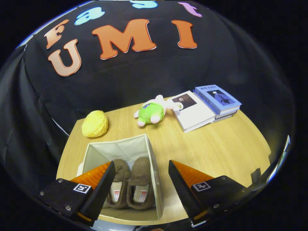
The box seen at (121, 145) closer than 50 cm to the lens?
yes

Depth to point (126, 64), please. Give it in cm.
about 56.3 cm

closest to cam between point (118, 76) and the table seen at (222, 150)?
the table seen at (222, 150)

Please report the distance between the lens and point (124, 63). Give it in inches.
about 21.9 in

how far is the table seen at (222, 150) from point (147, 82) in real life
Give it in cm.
about 62.1 cm

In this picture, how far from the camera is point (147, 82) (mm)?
about 677 mm

